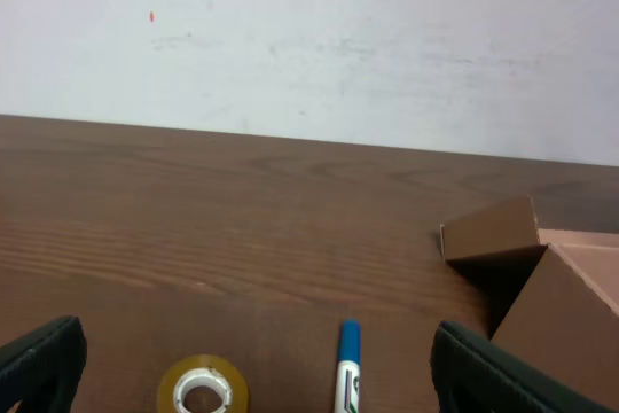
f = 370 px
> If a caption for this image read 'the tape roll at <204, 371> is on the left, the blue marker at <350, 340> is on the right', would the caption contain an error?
no
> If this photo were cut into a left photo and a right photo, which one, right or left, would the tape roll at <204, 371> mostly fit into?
left
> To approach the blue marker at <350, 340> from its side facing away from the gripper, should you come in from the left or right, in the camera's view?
right
